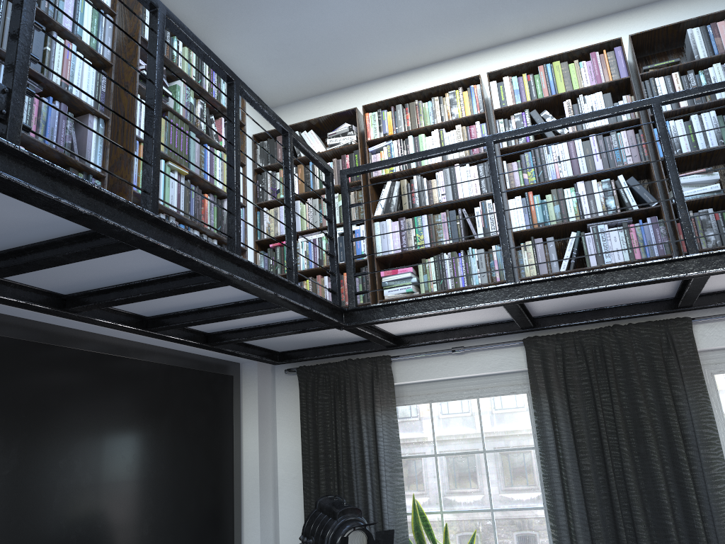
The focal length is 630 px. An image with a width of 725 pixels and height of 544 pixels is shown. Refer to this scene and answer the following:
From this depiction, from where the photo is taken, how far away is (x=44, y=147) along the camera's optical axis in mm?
2469

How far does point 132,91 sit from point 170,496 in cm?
213

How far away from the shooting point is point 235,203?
2.50 metres

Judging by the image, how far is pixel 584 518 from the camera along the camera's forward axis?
3474 mm

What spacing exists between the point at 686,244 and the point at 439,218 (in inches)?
61.5

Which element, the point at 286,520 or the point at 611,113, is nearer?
the point at 611,113

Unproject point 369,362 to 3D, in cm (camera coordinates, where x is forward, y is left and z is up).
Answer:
(415, -4, -76)

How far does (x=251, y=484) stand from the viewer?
4.05 metres

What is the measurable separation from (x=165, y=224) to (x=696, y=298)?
9.21ft

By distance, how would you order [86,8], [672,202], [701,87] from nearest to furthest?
1. [86,8]
2. [701,87]
3. [672,202]

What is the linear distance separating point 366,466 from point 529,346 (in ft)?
4.17

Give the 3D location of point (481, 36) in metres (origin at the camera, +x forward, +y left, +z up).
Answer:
(4.46, -0.84, 1.50)

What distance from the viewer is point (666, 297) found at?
3.62 m

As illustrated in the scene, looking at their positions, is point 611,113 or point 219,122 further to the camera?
point 219,122

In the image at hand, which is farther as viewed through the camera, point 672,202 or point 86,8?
point 672,202

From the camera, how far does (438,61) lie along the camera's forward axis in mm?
4716

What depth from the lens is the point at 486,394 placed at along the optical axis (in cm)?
404

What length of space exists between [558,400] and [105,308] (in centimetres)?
253

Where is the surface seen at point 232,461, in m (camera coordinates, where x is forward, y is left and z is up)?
(4.00, 0.83, -1.37)

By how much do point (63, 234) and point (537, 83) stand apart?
313cm

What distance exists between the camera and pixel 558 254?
400 cm

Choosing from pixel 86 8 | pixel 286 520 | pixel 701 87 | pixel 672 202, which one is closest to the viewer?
pixel 86 8

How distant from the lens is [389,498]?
3837 mm
